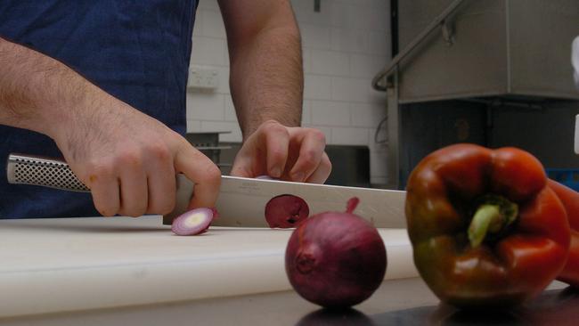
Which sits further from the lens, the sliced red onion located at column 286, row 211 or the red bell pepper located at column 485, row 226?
sliced red onion

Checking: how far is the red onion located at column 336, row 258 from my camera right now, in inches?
21.5

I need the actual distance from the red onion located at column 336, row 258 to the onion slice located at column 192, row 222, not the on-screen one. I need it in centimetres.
28.7

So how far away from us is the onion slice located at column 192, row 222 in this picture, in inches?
32.0

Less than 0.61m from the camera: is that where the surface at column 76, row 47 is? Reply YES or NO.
NO

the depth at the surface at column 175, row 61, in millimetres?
1165

